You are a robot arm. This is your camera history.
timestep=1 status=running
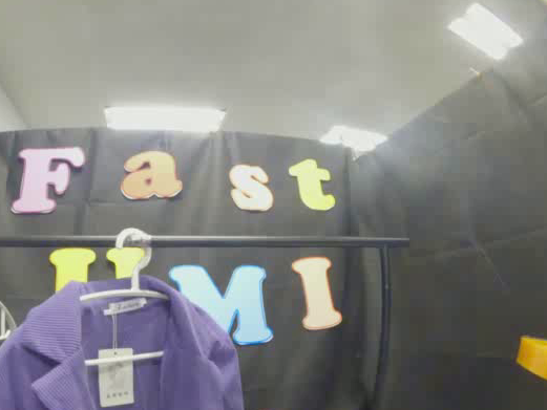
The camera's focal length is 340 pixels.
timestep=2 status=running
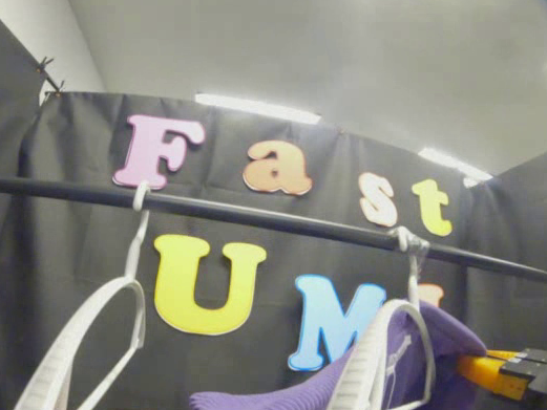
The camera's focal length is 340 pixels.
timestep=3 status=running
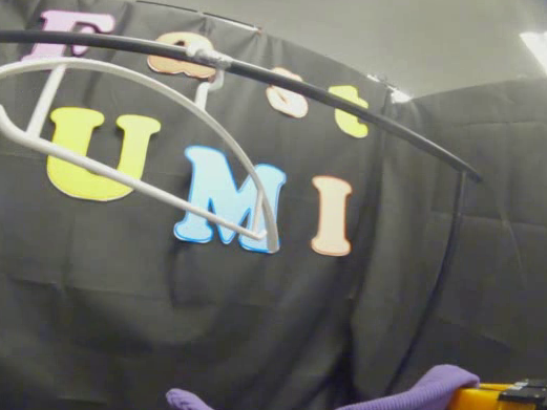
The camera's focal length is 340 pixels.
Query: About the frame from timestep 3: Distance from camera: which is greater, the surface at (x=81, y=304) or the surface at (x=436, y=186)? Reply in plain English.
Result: Of the surface at (x=81, y=304) and the surface at (x=436, y=186), the more distant from the viewpoint is the surface at (x=436, y=186).
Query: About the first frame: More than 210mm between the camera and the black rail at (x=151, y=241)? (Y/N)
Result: Y.
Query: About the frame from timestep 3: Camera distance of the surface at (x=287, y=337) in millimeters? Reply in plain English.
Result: The surface at (x=287, y=337) appears at a camera distance of 973mm.
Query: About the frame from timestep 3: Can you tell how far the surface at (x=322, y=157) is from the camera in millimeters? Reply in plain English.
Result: The range from the camera to the surface at (x=322, y=157) is 1199mm.
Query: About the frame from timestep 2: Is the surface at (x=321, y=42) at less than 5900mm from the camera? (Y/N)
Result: Y.
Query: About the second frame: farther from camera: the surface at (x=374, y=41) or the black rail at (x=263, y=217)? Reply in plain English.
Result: Of the surface at (x=374, y=41) and the black rail at (x=263, y=217), the more distant from the viewpoint is the surface at (x=374, y=41).
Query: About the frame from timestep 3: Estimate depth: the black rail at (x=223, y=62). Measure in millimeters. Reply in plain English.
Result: The camera sees the black rail at (x=223, y=62) at a depth of 321mm.
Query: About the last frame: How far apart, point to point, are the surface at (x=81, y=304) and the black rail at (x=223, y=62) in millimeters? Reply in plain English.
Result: Taking depth into account, the surface at (x=81, y=304) and the black rail at (x=223, y=62) are 720mm apart.
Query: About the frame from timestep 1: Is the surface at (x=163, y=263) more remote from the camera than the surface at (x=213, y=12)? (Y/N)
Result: N.
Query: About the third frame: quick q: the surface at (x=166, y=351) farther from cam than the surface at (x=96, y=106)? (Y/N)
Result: N.
